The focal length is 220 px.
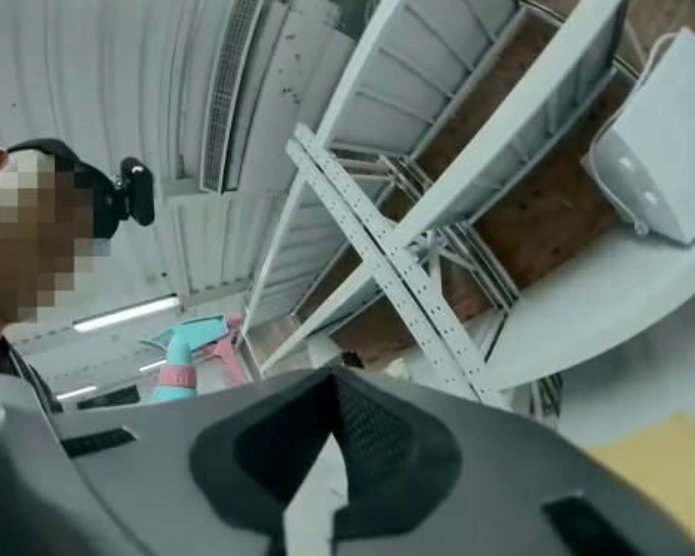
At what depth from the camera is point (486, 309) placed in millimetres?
1051

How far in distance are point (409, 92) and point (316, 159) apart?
0.448 m

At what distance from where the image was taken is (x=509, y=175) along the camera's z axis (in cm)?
73.6

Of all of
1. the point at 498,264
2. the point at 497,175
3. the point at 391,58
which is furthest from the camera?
the point at 498,264

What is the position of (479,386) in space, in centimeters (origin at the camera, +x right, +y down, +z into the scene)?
(33.0, 27.3, 49.6)

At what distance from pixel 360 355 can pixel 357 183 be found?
1.439 m

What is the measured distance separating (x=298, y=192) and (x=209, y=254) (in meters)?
2.167

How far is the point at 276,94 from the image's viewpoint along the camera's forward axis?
39.12 inches

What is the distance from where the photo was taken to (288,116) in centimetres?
116.4

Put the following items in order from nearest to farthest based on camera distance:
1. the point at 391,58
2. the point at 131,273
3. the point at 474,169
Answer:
1. the point at 474,169
2. the point at 391,58
3. the point at 131,273

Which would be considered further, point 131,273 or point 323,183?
point 131,273

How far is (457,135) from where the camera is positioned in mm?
900

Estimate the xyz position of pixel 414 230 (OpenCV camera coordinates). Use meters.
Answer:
(0.161, -0.112, 0.520)

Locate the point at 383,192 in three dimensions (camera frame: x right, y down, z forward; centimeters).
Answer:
(20.8, -48.7, 121.0)

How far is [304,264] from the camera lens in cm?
154.2

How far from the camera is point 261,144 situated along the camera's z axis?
1.244 m

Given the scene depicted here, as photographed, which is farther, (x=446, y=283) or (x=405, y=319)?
(x=446, y=283)

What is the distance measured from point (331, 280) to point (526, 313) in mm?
1460

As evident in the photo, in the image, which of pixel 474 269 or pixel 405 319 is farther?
pixel 474 269

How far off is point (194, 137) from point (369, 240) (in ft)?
5.077

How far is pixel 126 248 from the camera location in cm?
153.0

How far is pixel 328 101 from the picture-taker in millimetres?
1205

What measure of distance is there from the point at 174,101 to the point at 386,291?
1.628 m
